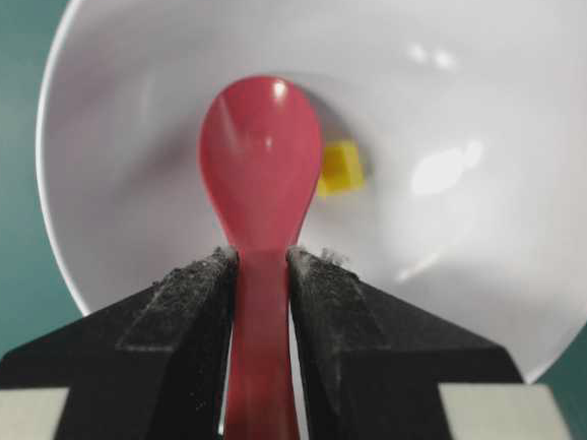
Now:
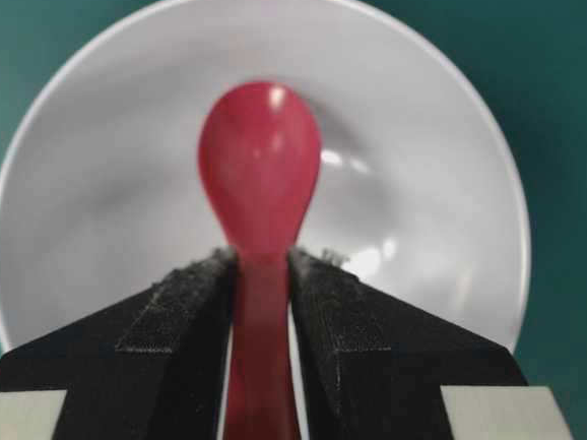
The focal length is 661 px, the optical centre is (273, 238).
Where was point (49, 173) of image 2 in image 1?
[95, 68]
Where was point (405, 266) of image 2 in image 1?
[475, 179]
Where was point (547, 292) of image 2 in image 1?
out of view
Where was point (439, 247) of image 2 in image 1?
[515, 158]
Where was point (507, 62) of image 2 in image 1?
out of view
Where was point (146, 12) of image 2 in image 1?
out of view
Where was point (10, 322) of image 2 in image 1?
[58, 226]
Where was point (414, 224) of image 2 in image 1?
[488, 132]
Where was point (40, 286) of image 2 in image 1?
[87, 189]
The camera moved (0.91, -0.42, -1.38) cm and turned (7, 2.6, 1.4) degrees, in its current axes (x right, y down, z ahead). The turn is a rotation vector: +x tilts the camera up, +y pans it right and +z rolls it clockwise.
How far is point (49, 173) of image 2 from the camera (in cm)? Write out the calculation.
In image 1: (95, 68)
Lens distortion: small
Corrected for the turn = (95, 68) rotated by (-7, -2.6, -1.4) degrees = (64, 155)
Disparity in y = 155 - 173 = -18 px
Pixels from centre = 155 - 238 = -83 px
Depth = (focal length · move down - pixels from centre · move ahead) / disparity = (661 · (-0.42) - (-83) · (-1.38)) / (-18) = (-277.62 - 114.54) / (-18) = -392.16 / (-18) = 21.8 cm
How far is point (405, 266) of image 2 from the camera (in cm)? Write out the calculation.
In image 1: (475, 179)
Lens distortion: small
Corrected for the turn = (475, 179) rotated by (-7, -2.6, -1.4) degrees = (441, 256)
Disparity in x = 441 - 405 = 36 px
Pixels from centre = 441 - 273 = 168 px
Depth = (focal length · move right - pixels from centre · move ahead) / disparity = (661 · 0.91 - 168 · (-1.38)) / 36 = (601.51 - (-231.84)) / 36 = 833.35 / 36 = 23.1 cm
